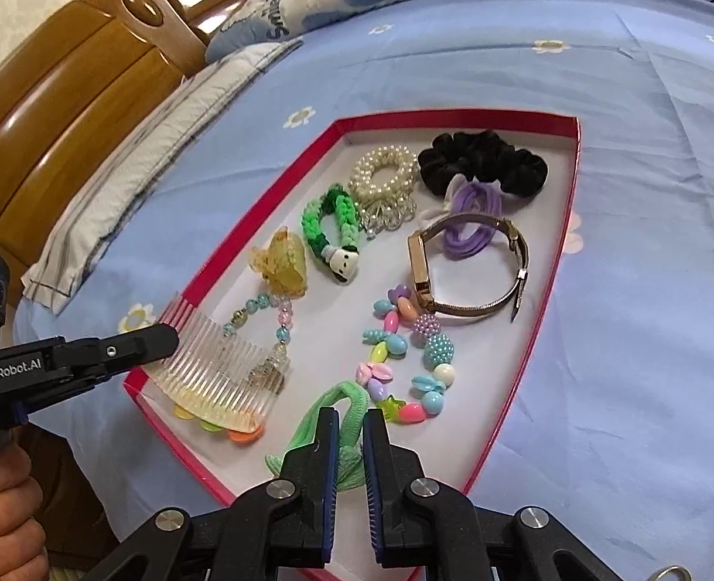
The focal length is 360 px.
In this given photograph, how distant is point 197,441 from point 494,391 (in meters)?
0.164

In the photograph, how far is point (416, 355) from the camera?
167 mm

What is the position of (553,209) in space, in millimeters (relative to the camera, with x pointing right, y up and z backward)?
(115, 50, -187)

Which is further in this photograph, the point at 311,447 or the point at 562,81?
the point at 562,81

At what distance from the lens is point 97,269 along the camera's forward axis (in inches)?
17.49

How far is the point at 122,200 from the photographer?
19.80 inches

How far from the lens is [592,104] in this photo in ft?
0.744

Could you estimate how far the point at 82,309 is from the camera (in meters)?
0.386

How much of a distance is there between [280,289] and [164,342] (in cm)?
8.2

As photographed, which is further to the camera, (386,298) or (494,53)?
(494,53)

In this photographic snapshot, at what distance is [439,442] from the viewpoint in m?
0.138

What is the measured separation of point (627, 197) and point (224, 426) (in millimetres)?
267

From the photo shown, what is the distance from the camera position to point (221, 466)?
0.552ft

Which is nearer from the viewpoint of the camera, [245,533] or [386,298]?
[245,533]

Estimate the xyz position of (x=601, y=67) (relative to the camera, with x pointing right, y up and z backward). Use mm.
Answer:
(246, 233, -250)

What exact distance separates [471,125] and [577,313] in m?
0.170

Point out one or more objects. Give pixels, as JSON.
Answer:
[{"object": "red-rimmed white tray", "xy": [561, 216]}, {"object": "pale green elastic hair tie", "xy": [352, 424]}, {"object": "multicoloured chunky bead bracelet", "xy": [397, 356]}, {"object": "pastel bead bracelet", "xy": [250, 321]}, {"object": "clear plastic toothed hair comb", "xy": [215, 368]}]

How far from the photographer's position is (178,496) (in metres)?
0.163
